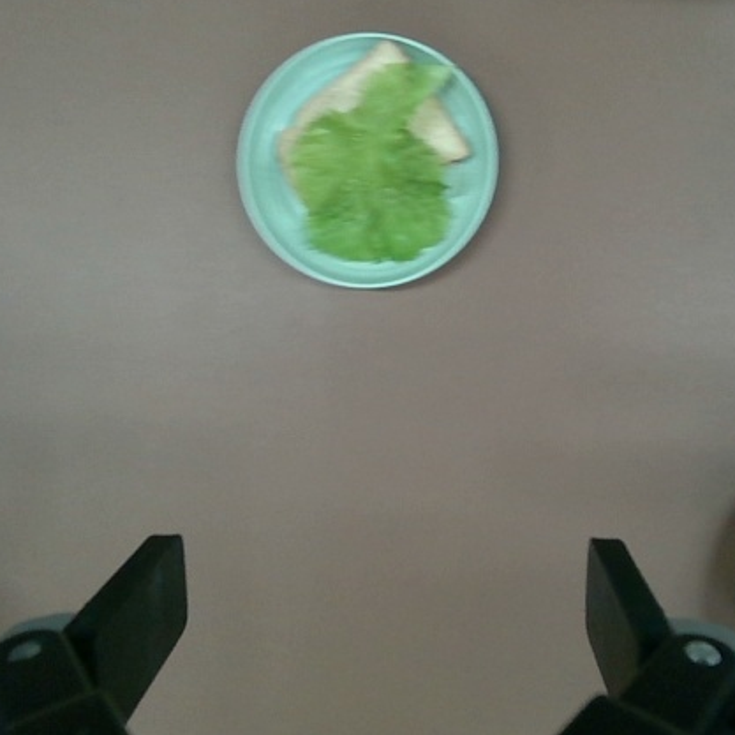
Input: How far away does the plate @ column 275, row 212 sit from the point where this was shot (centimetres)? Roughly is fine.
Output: Somewhere near 55 cm.
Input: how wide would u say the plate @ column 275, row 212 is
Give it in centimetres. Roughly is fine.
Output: Probably around 21 cm.
